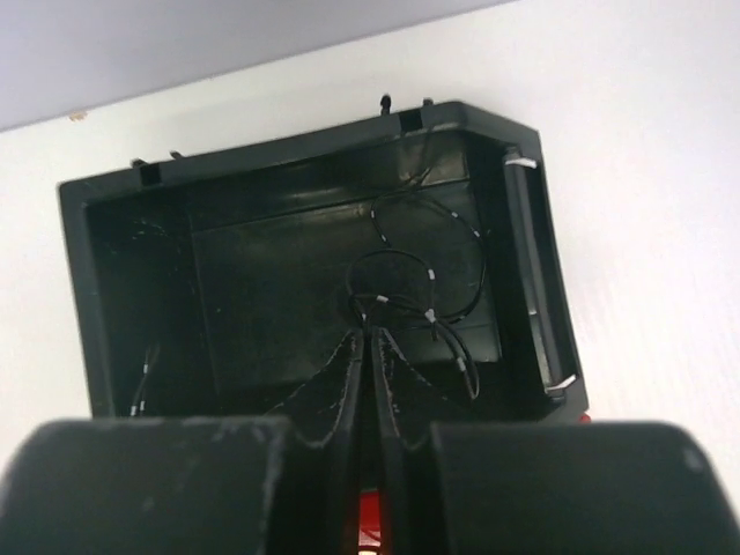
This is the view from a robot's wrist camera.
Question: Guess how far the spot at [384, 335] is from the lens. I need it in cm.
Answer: 13.7 cm.

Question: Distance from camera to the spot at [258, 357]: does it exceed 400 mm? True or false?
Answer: False.

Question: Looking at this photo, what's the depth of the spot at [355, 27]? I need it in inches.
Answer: 8.5 in.

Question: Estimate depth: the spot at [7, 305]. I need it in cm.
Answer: 23.8 cm.

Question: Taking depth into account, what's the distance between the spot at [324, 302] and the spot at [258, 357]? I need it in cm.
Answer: 4.2 cm.

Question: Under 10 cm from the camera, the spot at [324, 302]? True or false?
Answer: False.

